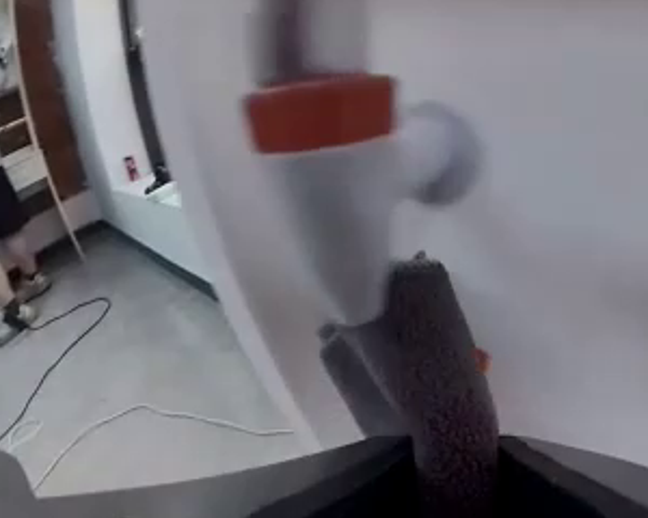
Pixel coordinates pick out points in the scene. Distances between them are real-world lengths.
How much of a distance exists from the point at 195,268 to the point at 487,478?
142.4 centimetres

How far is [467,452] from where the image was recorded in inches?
3.03

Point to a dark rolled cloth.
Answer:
(433,383)

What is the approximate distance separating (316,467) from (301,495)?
0.042 ft

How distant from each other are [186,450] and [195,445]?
26 millimetres

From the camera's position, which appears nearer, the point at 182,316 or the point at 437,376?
the point at 437,376

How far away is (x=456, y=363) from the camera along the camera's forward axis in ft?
0.28

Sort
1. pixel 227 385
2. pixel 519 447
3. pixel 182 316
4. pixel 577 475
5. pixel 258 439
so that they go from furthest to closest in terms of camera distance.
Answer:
pixel 182 316, pixel 227 385, pixel 258 439, pixel 519 447, pixel 577 475

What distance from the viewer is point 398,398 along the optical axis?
8.9cm

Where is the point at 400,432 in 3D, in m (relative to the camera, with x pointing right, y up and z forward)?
(0.020, -0.052, 0.089)

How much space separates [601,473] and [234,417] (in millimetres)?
930

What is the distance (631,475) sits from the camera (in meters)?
0.04

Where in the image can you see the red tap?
[327,111]

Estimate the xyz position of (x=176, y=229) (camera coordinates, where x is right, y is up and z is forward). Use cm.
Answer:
(-58.0, 11.4, 134.9)

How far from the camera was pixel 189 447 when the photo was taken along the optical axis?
31.86 inches

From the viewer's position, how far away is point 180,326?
1.27 metres

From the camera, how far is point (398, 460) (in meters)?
0.08

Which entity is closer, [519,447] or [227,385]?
[519,447]

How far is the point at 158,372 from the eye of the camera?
109.4 centimetres
